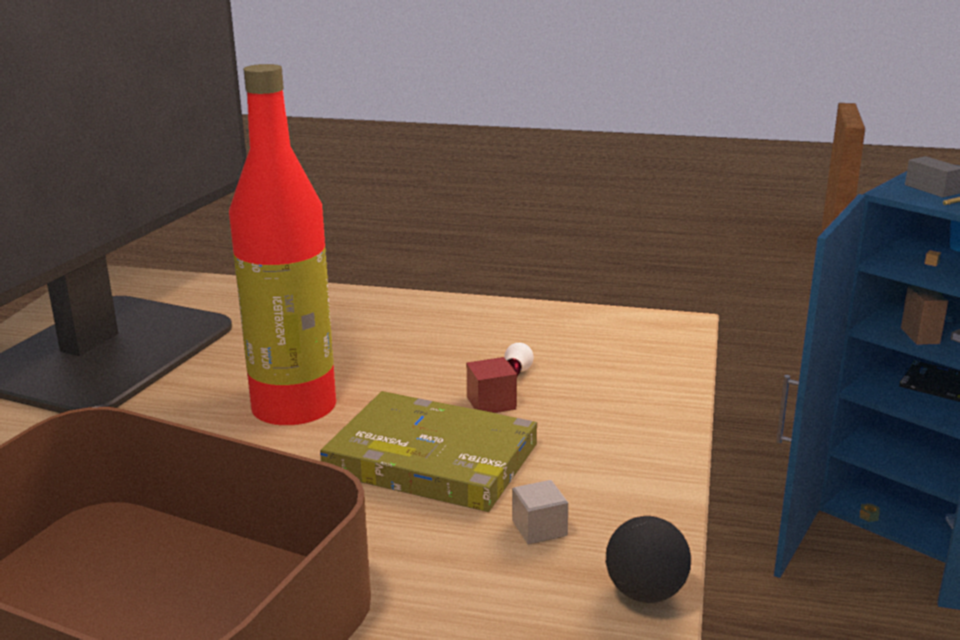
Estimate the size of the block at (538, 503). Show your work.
True size ≈ 4.2 cm
Edges: (534, 483), (546, 540)
Apparent size = √((546 − 534)² + (540 − 483)²) = 58 px
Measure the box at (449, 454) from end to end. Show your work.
True size ≈ 15.1 cm
Edges: (338, 432), (519, 468)
Apparent size = √((519 − 338)² + (468 − 432)²) = 185 px
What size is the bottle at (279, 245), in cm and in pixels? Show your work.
True size ≈ 30.6 cm
Edges: (259, 64), (299, 424)
Apparent size = √((299 − 259)² + (424 − 64)²) = 362 px
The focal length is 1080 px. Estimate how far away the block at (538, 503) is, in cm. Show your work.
Distance from the camera = focal length × true size / apparent size = 1080 × 4.2 / 58 = 78.2 cm
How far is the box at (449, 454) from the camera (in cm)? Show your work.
Distance from the camera = focal length × true size / apparent size = 1080 × 15.1 / 185 = 88.2 cm
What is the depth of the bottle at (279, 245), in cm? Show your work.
Distance from the camera = focal length × true size / apparent size = 1080 × 30.6 / 362 = 91.3 cm
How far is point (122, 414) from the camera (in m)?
0.791
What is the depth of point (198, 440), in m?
0.766
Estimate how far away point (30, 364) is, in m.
1.026
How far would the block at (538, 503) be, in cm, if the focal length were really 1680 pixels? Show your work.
Distance from the camera = focal length × true size / apparent size = 1680 × 4.2 / 58 = 121.7 cm
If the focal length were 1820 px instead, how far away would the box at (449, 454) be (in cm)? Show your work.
Distance from the camera = focal length × true size / apparent size = 1820 × 15.1 / 185 = 148.6 cm
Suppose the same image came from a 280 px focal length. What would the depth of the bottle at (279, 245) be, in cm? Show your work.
Distance from the camera = focal length × true size / apparent size = 280 × 30.6 / 362 = 23.7 cm
